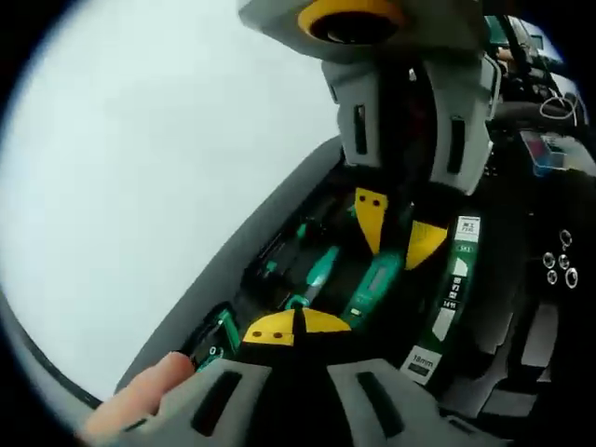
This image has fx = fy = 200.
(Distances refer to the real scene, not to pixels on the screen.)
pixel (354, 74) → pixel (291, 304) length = 15.0 centimetres
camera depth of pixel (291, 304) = 13.4 centimetres
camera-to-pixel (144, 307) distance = 31.2 centimetres
